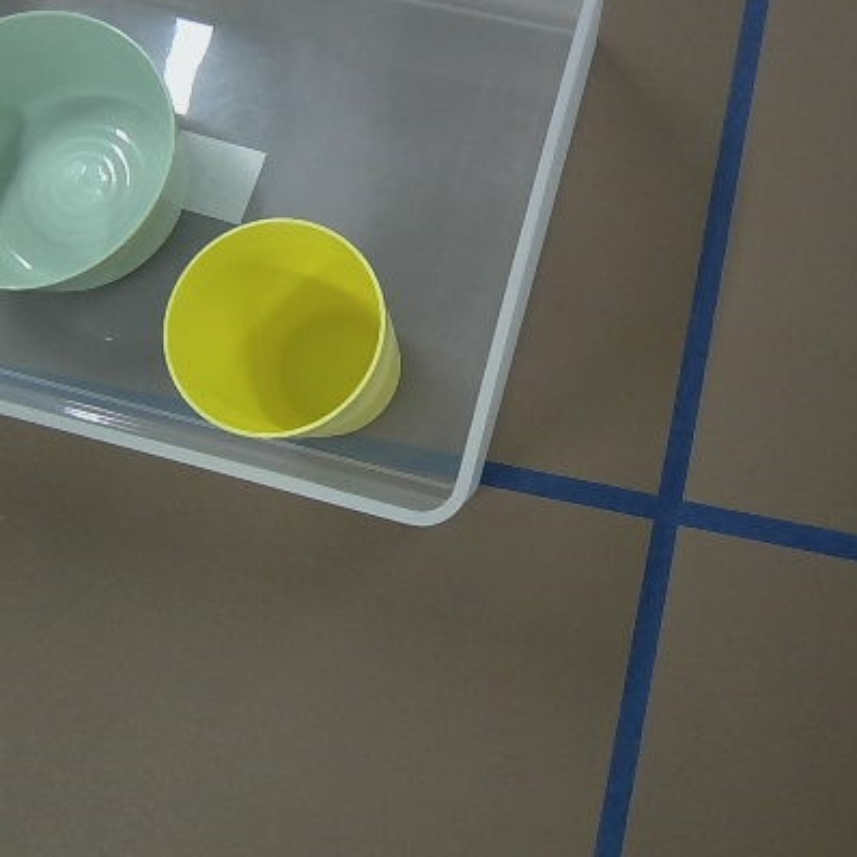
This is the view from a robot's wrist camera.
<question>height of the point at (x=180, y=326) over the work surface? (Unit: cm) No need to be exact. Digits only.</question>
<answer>8</answer>
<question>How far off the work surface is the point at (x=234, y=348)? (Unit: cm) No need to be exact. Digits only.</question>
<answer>4</answer>
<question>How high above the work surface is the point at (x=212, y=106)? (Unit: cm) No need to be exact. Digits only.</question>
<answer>0</answer>
